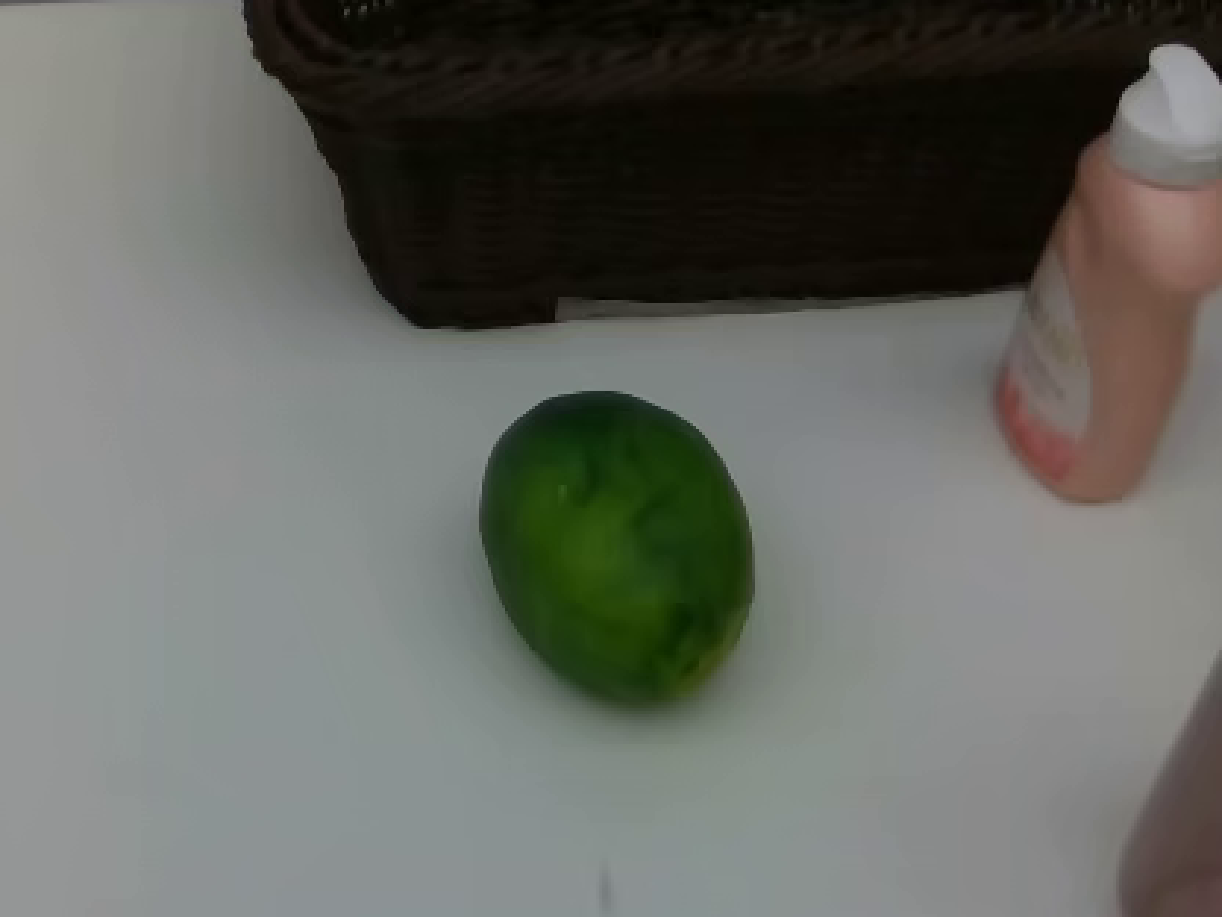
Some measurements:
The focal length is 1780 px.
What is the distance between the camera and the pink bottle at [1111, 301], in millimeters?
442 mm
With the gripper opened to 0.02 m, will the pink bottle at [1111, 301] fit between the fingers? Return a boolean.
False
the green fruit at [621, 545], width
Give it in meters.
0.064 m
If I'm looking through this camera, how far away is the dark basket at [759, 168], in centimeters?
48.6 cm
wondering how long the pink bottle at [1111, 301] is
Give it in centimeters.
11.6 cm
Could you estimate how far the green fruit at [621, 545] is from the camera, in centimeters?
42.0 cm
